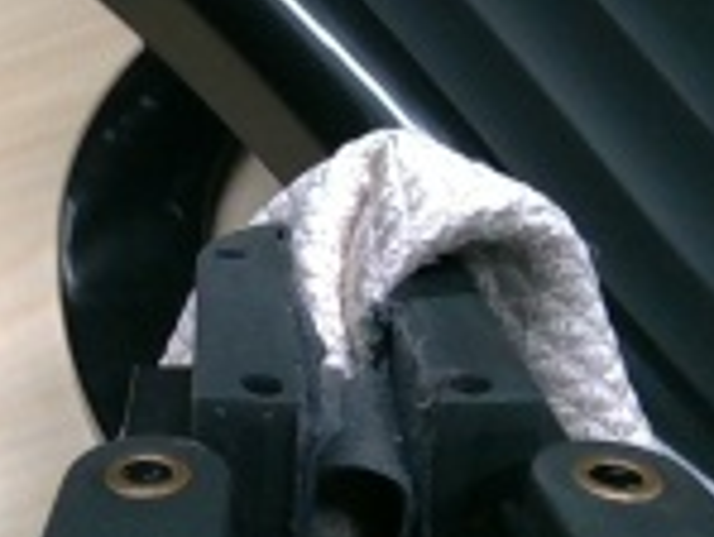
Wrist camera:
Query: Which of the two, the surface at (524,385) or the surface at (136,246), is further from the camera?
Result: the surface at (136,246)
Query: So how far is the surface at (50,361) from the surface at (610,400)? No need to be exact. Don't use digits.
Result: one hundred eighty-eight millimetres
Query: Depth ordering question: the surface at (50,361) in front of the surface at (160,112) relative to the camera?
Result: yes
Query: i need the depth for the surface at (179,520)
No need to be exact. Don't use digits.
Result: sixty-six millimetres
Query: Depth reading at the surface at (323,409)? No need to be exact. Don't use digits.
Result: ninety-one millimetres
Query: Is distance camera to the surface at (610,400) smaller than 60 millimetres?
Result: no
